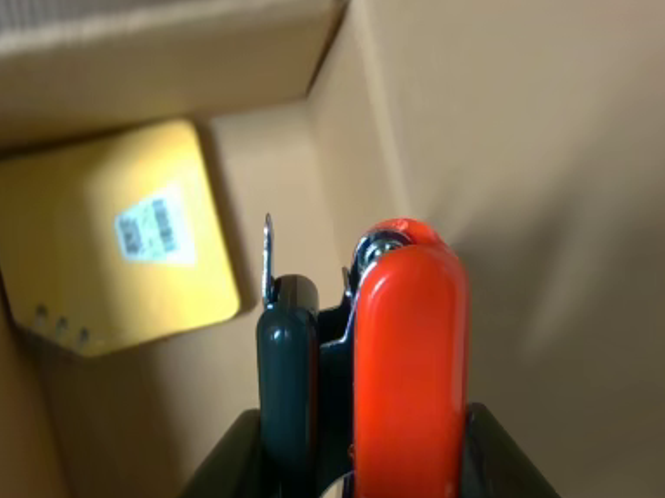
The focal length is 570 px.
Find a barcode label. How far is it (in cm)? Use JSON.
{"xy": [150, 224], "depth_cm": 21.2}
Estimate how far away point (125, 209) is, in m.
0.210
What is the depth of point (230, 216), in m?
0.227
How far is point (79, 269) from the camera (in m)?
0.208
